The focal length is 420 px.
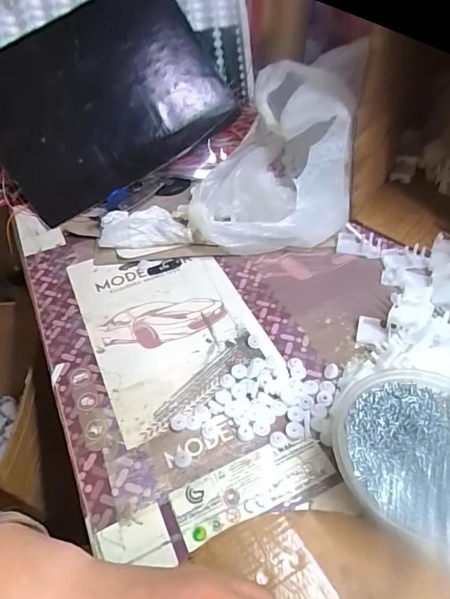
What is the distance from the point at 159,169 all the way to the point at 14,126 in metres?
0.169

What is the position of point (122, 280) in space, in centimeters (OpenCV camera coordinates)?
(-10.3, -1.9, 42.4)

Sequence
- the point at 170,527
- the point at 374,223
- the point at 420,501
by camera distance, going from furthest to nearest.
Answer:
the point at 374,223 → the point at 170,527 → the point at 420,501

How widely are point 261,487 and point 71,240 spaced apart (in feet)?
1.061

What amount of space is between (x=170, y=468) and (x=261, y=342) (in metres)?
0.129

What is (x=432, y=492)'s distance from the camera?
0.251 metres

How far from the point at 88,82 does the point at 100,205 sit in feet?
0.447

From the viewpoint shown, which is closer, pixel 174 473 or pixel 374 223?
pixel 174 473

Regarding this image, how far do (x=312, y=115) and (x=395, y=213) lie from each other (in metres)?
0.147

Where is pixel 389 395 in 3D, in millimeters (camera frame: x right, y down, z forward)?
(112, 65, 285)

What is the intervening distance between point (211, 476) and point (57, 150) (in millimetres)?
390

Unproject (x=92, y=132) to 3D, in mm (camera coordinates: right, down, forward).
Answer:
(-156, -197, 494)

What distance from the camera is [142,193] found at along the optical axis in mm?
494

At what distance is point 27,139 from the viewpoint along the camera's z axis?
1.586 feet

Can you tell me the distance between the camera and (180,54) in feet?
1.634

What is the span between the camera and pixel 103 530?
27.4 centimetres

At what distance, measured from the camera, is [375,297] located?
1.326 ft

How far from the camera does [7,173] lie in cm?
50.4

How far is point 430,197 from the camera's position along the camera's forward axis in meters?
0.487

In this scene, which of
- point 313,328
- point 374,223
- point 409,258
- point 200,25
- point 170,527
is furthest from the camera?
point 200,25

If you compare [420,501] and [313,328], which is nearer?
[420,501]

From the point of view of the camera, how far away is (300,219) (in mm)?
417

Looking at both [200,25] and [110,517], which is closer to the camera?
[110,517]
